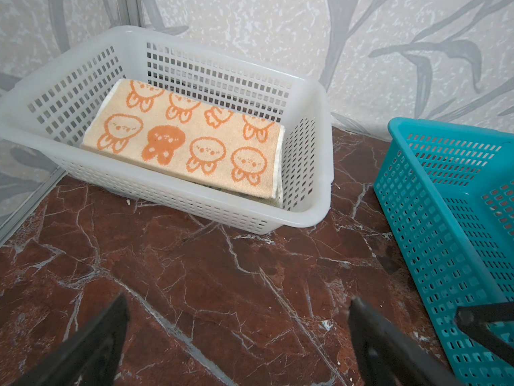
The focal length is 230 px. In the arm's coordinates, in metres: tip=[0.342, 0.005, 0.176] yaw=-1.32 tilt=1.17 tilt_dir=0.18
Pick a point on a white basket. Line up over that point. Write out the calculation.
White basket: at (309, 158)
Where the gripper would land: (206, 357)
Offset right in the picture ≈ 0.107 m
Offset up in the picture ≈ 0.181 m
Picture right, in the arm's axes = (cos(yaw), sin(yaw)) = (cos(-1.32), sin(-1.32)) = (0.248, -0.969)
Picture up, in the arm's axes = (-sin(yaw), cos(yaw)) = (0.969, 0.248)
Move = offset right × picture right + offset up × picture up = 0.107 × (0.248, -0.969) + 0.181 × (0.969, 0.248) = (0.202, -0.059) m
Target = tip + move = (0.342, 0.005) + (0.202, -0.059) = (0.544, -0.054) m
Distance to move = √(0.202² + (-0.059)²) = 0.210 m
Lined up already (within 0.02 m)? 0.210 ≥ 0.02, so no
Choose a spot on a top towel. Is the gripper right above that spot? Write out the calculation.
Top towel: at (182, 139)
Where the gripper would land: (206, 357)
Offset right in the picture ≈ -0.054 m
Offset up in the picture ≈ 0.223 m
Picture right, in the arm's axes = (cos(yaw), sin(yaw)) = (cos(-1.32), sin(-1.32)) = (0.248, -0.969)
Picture up, in the arm's axes = (-sin(yaw), cos(yaw)) = (0.969, 0.248)
Move = offset right × picture right + offset up × picture up = -0.054 × (0.248, -0.969) + 0.223 × (0.969, 0.248) = (0.203, 0.108) m
Target = tip + move = (0.342, 0.005) + (0.203, 0.108) = (0.545, 0.113) m
Distance to move = √(0.203² + 0.108²) = 0.230 m
Lined up (within 0.02 m)? 0.230 ≥ 0.02, so no
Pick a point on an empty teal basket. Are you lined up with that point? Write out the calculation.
Empty teal basket: at (438, 198)
Where the gripper would land: (206, 357)
Offset right in the picture ≈ 0.243 m
Offset up in the picture ≈ 0.127 m
Picture right, in the arm's axes = (cos(yaw), sin(yaw)) = (cos(-1.32), sin(-1.32)) = (0.248, -0.969)
Picture up, in the arm's axes = (-sin(yaw), cos(yaw)) = (0.969, 0.248)
Move = offset right × picture right + offset up × picture up = 0.243 × (0.248, -0.969) + 0.127 × (0.969, 0.248) = (0.183, -0.204) m
Target = tip + move = (0.342, 0.005) + (0.183, -0.204) = (0.525, -0.199) m
Distance to move = √(0.183² + (-0.204)²) = 0.274 m
Lined up (within 0.02 m)? 0.274 ≥ 0.02, so no
